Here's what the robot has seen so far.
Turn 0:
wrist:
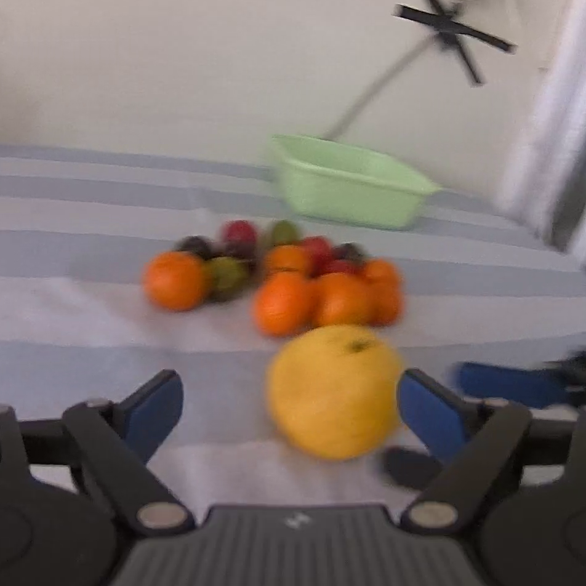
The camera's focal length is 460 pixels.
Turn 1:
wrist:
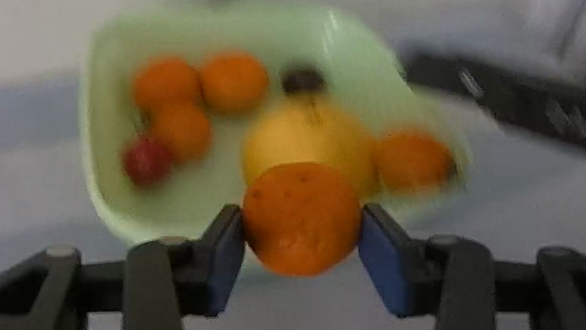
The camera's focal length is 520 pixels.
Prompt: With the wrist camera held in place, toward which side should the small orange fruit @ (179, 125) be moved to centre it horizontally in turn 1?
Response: Right.

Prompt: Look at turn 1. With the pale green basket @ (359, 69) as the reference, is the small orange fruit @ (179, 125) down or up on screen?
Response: Down.

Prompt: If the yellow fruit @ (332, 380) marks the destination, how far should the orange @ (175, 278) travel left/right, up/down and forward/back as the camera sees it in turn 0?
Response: Right by 85 mm / down by 42 mm / back by 70 mm.

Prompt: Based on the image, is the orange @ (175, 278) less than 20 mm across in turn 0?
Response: No.

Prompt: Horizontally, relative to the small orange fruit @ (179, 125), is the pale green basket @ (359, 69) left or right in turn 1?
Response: Right.

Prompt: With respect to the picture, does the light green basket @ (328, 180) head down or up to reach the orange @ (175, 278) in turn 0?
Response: Down.

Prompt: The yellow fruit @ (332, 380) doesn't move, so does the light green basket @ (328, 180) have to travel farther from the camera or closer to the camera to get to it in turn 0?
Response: Closer.

